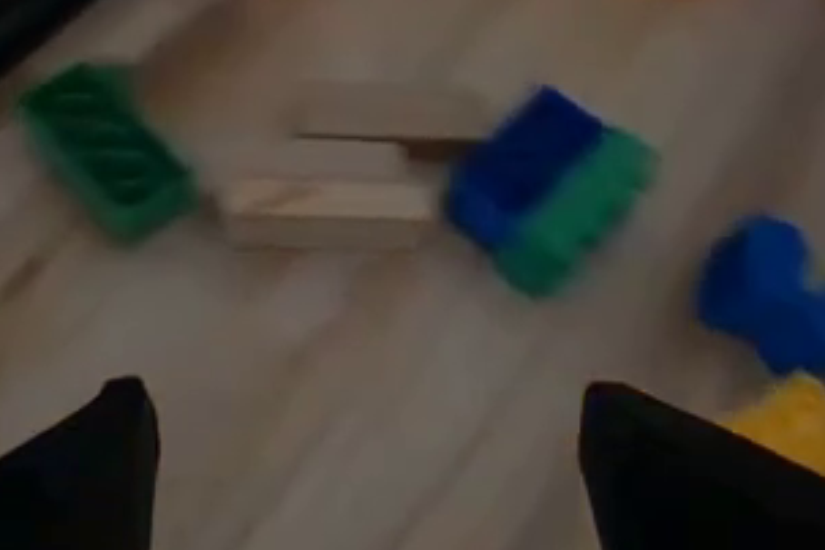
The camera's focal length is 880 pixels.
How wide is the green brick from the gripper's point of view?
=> 3.6 centimetres
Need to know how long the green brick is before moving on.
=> 6.7 centimetres
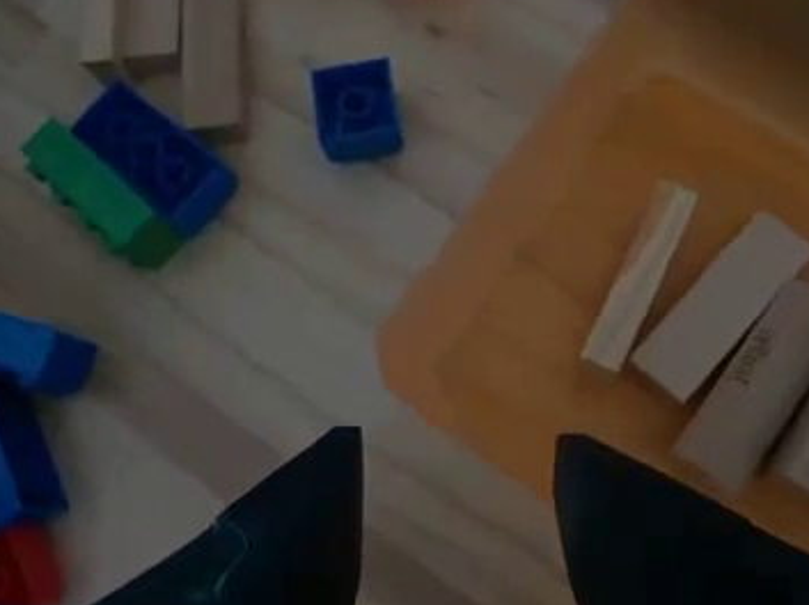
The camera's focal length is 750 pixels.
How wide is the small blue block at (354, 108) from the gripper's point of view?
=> 3.4 centimetres
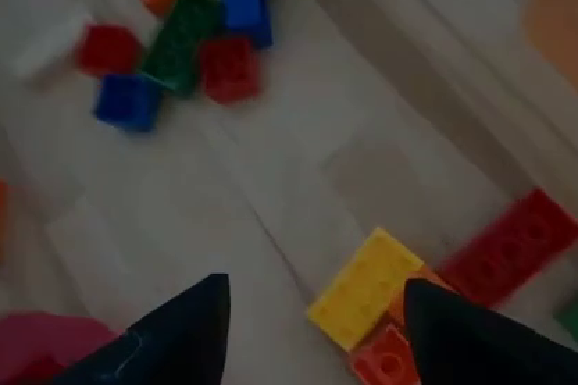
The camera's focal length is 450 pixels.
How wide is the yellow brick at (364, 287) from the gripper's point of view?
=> 3.2 centimetres
